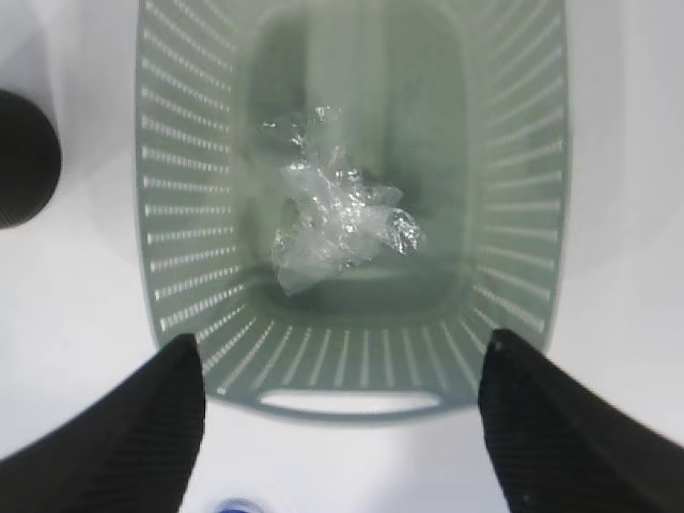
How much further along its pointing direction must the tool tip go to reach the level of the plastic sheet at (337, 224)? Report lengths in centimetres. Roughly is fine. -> 16 cm.
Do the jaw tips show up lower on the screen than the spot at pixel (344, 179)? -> Yes.
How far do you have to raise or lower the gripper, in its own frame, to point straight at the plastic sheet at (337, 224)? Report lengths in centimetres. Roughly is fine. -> Down by 4 cm.
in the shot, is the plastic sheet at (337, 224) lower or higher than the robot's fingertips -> Higher.
